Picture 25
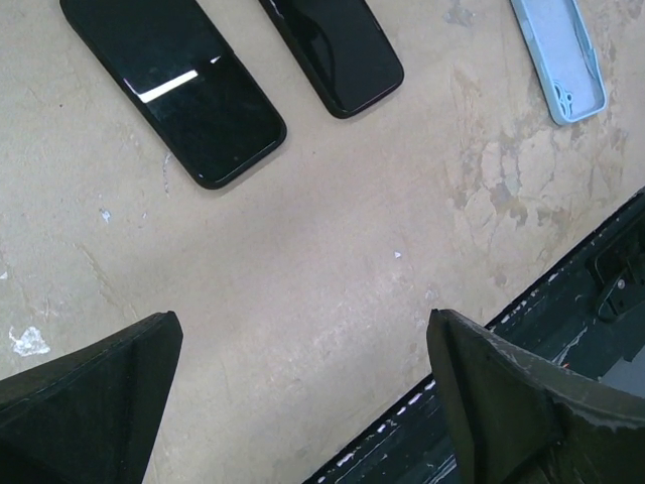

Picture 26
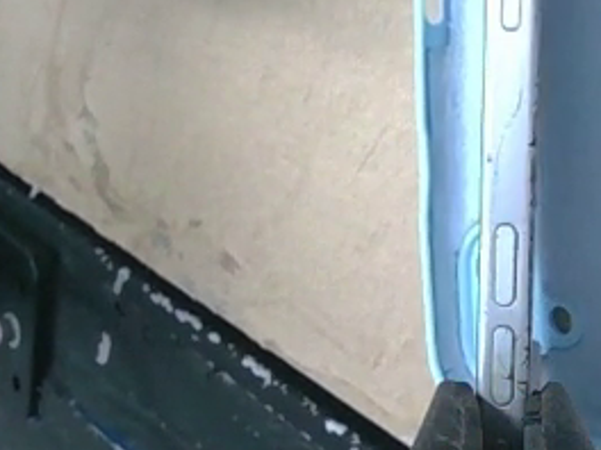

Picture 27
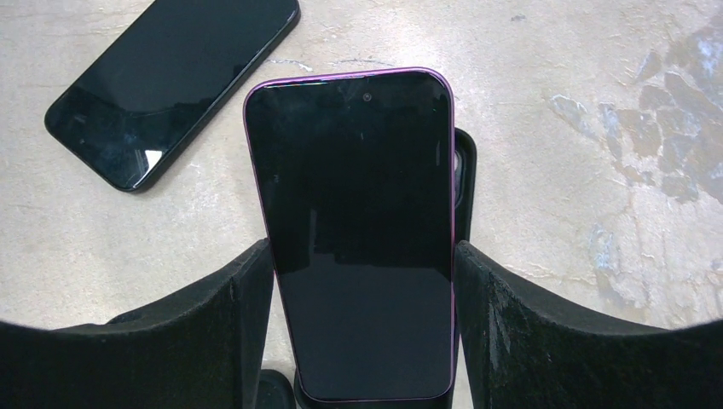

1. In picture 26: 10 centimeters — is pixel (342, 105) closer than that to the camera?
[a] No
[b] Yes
[a]
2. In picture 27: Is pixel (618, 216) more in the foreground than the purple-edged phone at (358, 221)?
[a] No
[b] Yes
[a]
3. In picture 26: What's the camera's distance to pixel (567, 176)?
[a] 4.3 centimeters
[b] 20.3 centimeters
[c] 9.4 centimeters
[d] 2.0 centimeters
[b]
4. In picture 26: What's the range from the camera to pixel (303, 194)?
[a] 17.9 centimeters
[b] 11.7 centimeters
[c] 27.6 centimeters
[c]
